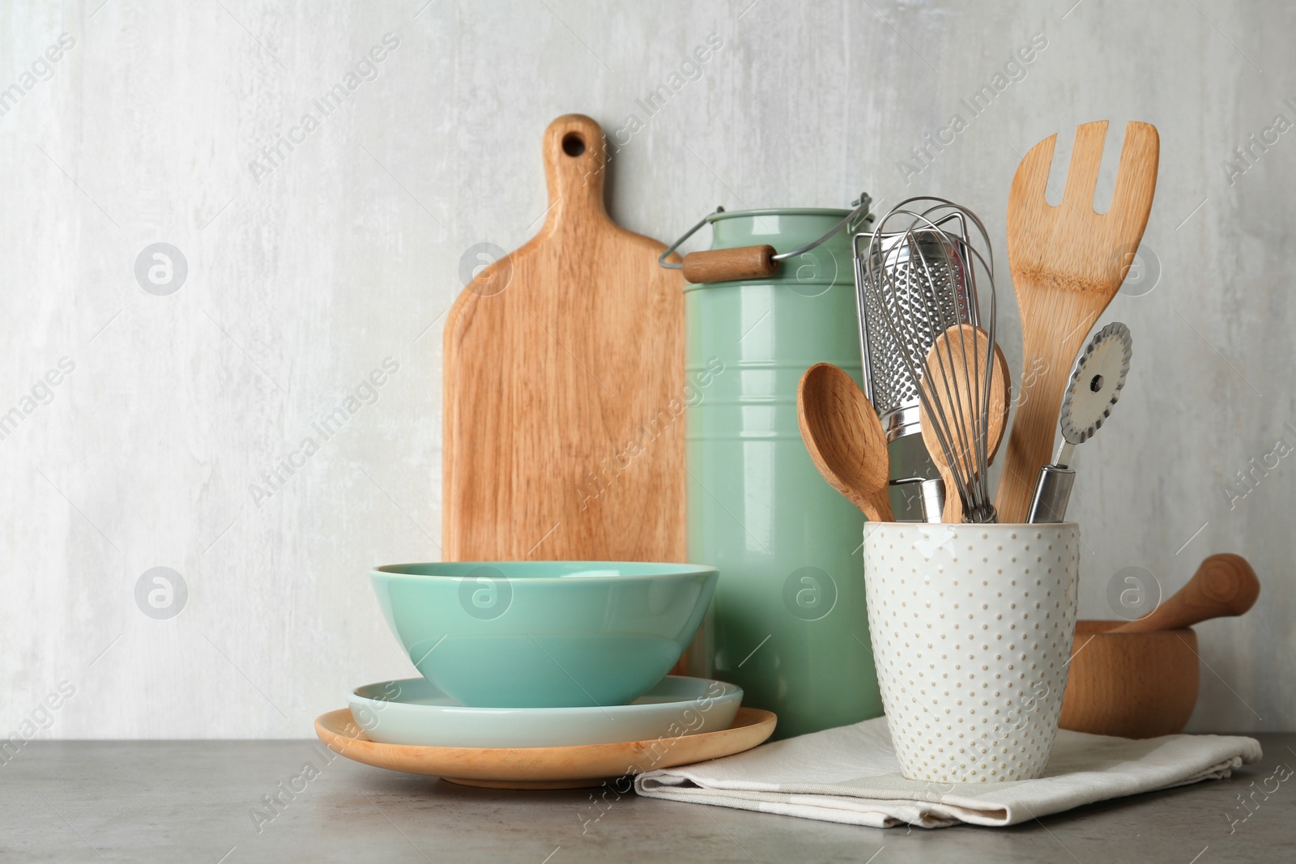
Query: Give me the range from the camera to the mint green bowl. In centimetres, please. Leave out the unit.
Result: 87.5
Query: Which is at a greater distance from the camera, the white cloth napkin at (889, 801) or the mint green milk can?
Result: mint green milk can
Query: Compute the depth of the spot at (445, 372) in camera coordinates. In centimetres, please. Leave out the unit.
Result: 107.5
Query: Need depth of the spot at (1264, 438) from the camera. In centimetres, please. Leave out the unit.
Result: 110.2
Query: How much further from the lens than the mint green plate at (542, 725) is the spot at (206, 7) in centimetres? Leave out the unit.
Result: 24.1
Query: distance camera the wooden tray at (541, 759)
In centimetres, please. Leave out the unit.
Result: 85.6
